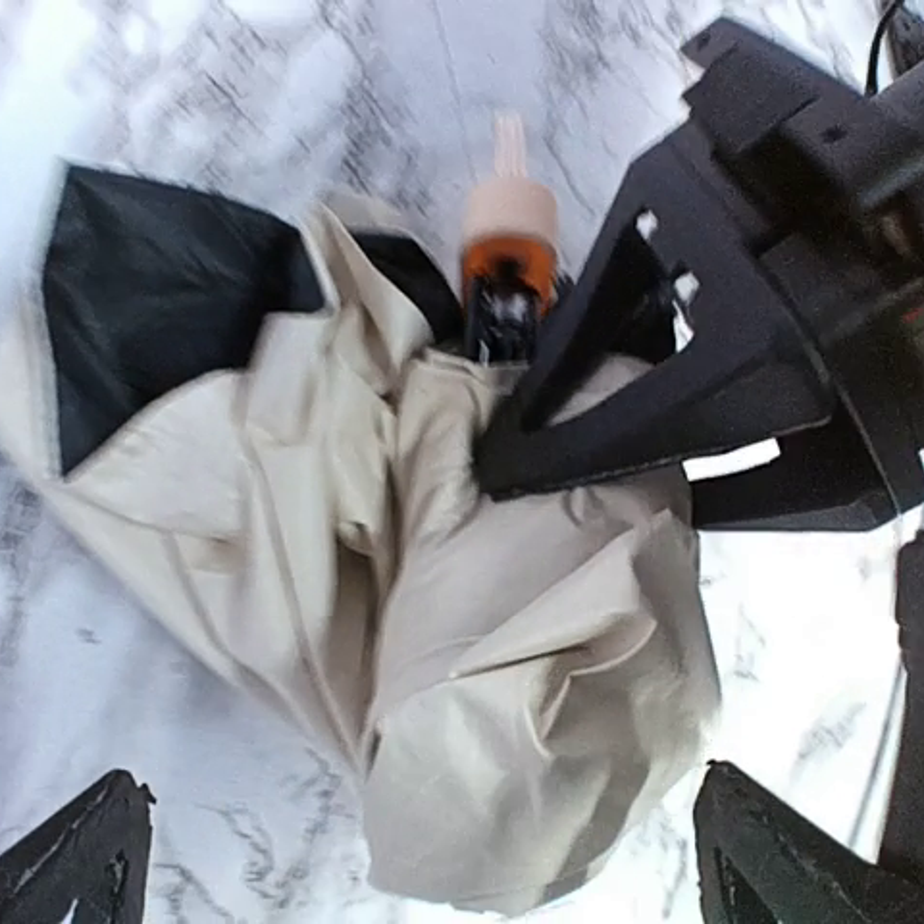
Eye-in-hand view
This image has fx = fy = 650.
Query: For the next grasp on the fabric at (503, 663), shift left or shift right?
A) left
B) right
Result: B
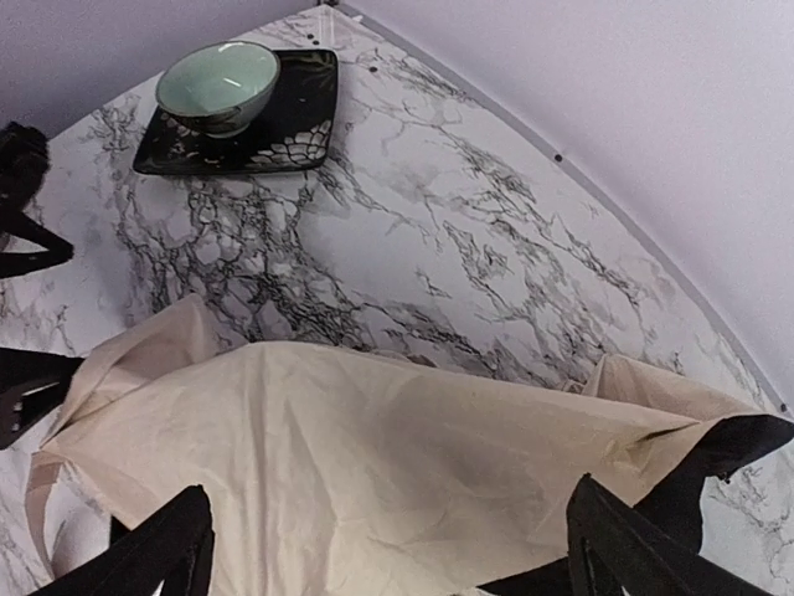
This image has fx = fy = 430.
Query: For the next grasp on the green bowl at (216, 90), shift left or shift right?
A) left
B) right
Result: A
